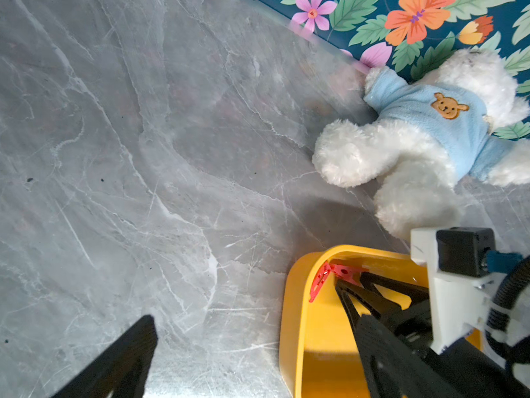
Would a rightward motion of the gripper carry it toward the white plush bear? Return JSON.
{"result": true}
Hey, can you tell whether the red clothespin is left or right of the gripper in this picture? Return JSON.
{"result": "right"}
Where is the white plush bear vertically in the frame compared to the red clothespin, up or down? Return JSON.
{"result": "up"}
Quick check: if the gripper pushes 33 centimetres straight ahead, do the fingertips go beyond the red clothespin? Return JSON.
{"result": true}
